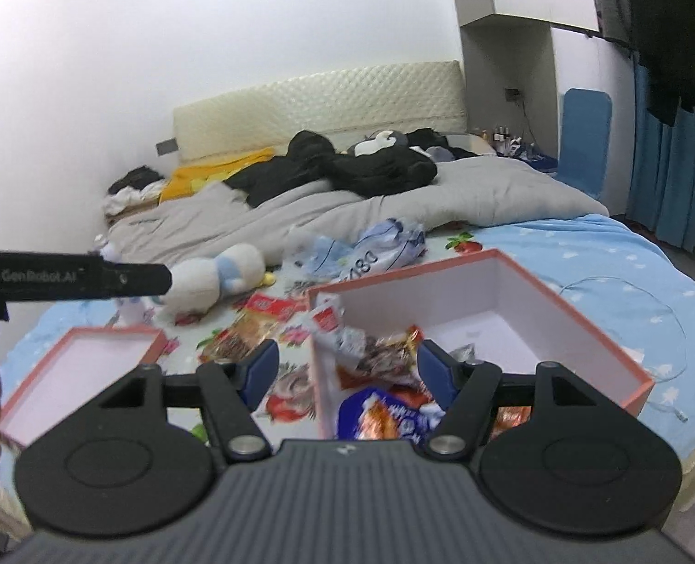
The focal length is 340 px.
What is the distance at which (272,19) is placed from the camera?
1.605 meters

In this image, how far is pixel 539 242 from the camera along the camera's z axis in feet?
2.371

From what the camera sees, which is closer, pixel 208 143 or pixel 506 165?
pixel 506 165

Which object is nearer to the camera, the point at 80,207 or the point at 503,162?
the point at 503,162

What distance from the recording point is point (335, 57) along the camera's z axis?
1.749 metres

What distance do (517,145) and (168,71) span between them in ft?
7.649

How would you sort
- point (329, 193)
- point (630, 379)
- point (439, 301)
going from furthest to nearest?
1. point (329, 193)
2. point (439, 301)
3. point (630, 379)

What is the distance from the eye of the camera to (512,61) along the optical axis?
5.496 ft

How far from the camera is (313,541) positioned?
37 mm

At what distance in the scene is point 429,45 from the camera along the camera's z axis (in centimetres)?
171.1

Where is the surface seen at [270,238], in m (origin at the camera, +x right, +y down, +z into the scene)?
(-0.181, -0.102, 0.782)

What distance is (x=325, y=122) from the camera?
1885 mm

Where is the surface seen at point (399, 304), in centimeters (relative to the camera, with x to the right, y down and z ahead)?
(7.9, 3.4, 52.2)

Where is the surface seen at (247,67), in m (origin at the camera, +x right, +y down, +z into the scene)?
(-0.628, -1.326, 1.754)

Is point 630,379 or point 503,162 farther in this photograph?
point 503,162

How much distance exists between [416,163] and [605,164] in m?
1.103

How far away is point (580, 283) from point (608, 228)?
31.1 cm

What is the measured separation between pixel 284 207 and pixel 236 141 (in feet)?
4.331

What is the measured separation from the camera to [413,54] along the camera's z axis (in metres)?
1.743

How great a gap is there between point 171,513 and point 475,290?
54.8 cm

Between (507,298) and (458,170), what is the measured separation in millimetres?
700

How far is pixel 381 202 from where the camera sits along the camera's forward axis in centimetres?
87.1

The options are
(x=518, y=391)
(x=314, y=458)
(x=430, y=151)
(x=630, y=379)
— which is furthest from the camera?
(x=430, y=151)
